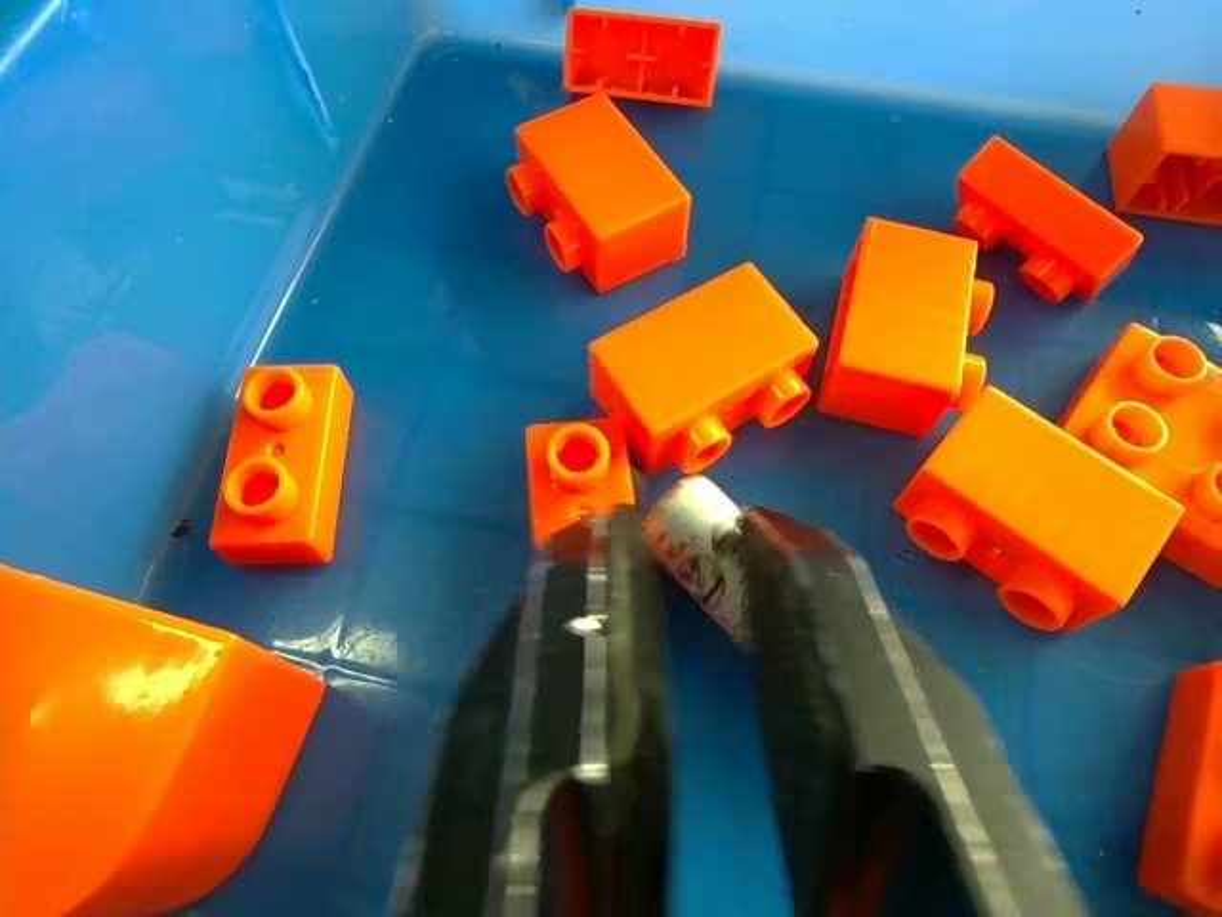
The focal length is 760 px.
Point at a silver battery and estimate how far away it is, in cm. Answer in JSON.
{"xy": [694, 535], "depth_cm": 10.3}
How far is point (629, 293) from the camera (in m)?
0.139
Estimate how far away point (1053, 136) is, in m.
0.157
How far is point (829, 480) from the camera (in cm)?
12.1
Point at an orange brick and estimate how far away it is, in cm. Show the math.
Pixel: (277, 505)
Edge pixels: (269, 563), (295, 368)
Size in the image = √((295 - 269)² + (563 - 368)²) = 197 px
Actual size ≈ 3.0 cm
Depth = focal length · actual size / size in the image = 760 · 3.0 / 197 = 11.6 cm
